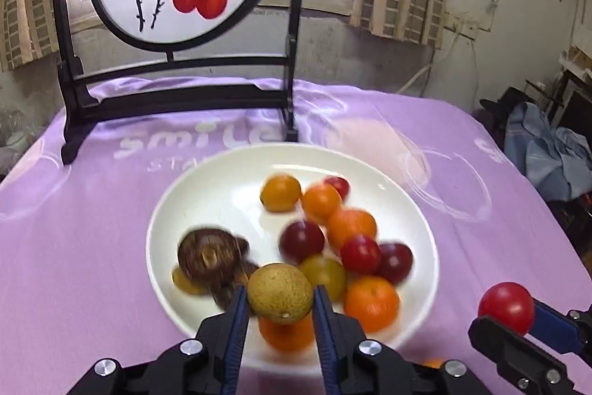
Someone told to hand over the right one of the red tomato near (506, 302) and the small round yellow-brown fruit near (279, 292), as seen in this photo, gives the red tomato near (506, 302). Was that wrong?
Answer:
No.
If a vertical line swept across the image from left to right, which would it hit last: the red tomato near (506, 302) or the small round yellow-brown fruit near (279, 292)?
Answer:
The red tomato.
